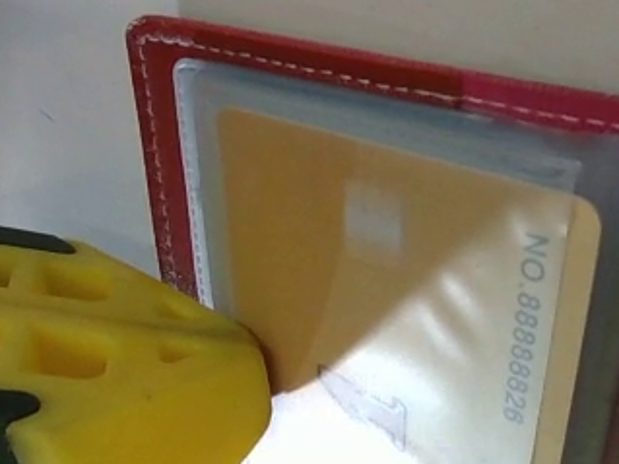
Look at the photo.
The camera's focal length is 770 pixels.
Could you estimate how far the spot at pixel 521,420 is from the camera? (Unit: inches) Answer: 3.4 in
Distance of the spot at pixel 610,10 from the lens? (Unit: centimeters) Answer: 7.7 cm
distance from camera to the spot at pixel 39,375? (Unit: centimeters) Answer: 9.5 cm
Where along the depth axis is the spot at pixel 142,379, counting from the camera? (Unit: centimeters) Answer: 10.0 cm
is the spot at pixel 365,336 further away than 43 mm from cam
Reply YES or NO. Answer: YES
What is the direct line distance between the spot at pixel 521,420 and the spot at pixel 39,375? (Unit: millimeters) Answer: 58 mm
